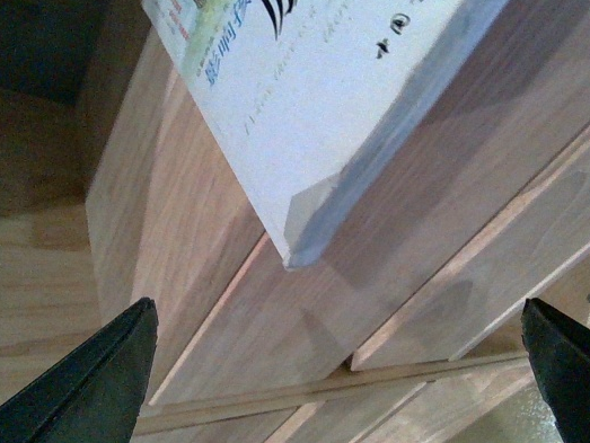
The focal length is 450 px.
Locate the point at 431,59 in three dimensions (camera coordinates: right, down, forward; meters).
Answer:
(0.029, -0.034, 0.094)

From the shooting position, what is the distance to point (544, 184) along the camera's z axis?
24.5 cm

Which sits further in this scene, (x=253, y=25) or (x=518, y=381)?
(x=518, y=381)

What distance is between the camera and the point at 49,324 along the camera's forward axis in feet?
0.850

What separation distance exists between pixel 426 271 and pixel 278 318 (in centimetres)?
9.7

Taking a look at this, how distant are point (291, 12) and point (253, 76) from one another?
25 millimetres

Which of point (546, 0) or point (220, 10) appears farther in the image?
point (220, 10)

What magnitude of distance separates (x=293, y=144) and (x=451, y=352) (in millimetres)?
374

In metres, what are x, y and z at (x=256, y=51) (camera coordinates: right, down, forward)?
(-0.013, -0.057, 0.150)

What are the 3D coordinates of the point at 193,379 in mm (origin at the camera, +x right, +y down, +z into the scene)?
(-54, 84, 240)

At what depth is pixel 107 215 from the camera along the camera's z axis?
0.975 ft

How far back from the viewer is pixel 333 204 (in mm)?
115

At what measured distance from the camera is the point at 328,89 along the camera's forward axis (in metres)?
0.118

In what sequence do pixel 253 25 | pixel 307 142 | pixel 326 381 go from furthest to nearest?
pixel 326 381 > pixel 253 25 > pixel 307 142

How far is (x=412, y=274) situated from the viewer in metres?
0.259

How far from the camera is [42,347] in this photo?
24.6cm

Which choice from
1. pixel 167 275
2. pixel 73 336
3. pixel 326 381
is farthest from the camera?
pixel 326 381

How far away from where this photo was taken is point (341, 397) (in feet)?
1.225

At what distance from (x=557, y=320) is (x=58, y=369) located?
94mm

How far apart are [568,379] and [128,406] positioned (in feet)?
0.279

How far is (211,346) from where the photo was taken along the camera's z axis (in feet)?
0.728

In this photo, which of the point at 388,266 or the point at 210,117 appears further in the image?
the point at 388,266

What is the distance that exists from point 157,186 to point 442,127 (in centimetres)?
14.4
